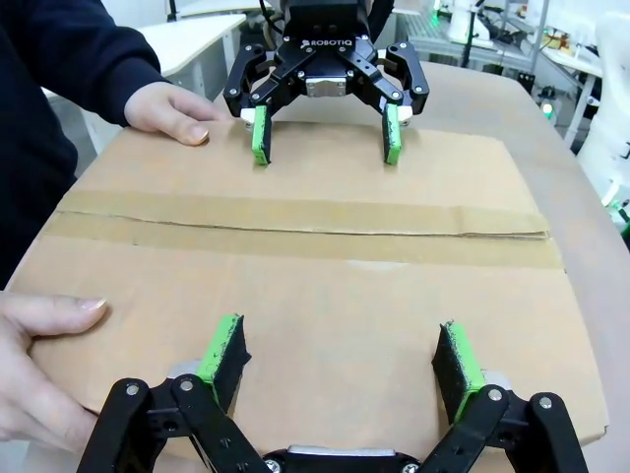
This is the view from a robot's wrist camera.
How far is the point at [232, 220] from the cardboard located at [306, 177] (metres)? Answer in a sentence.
From the point at [232, 220] to the cardboard located at [306, 177] it is 0.060 metres.
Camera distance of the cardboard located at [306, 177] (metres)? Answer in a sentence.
Looking through the camera, the cardboard located at [306, 177] is about 0.240 metres away.
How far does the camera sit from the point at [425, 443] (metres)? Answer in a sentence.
The camera is separated from the point at [425, 443] by 0.116 metres.
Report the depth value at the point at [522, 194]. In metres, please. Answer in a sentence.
From the viewpoint of this photo, the point at [522, 194] is 0.220 metres away.
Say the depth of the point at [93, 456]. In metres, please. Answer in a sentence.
The point at [93, 456] is at a depth of 0.068 metres.
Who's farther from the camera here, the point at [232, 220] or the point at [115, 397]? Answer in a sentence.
Between the point at [232, 220] and the point at [115, 397], the one lying at greater depth is the point at [232, 220].
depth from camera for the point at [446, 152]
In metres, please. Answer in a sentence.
Measured from the camera, the point at [446, 152] is 0.259 metres away.
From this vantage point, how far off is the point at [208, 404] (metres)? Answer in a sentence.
The distance from the camera to the point at [208, 404] is 0.091 metres.
